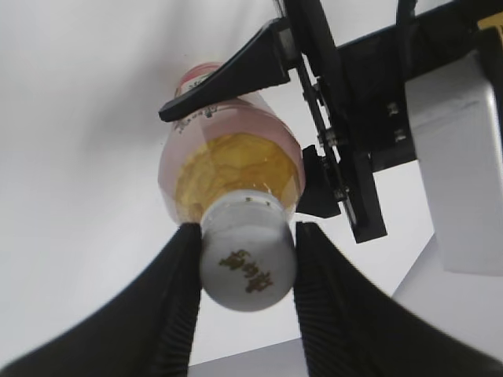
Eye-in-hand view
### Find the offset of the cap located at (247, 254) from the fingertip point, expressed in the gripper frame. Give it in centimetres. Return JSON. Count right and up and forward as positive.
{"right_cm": -0.1, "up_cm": 0.9, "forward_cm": -1.2}

